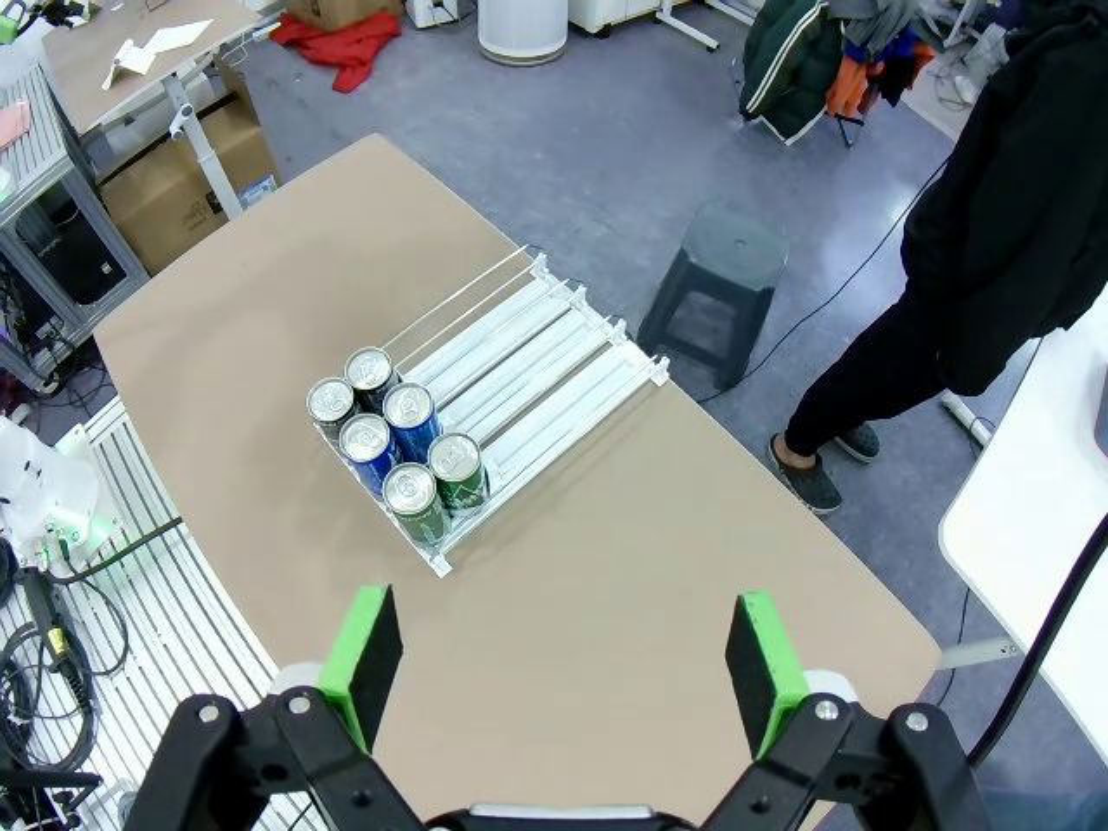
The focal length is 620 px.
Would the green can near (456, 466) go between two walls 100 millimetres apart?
Yep.
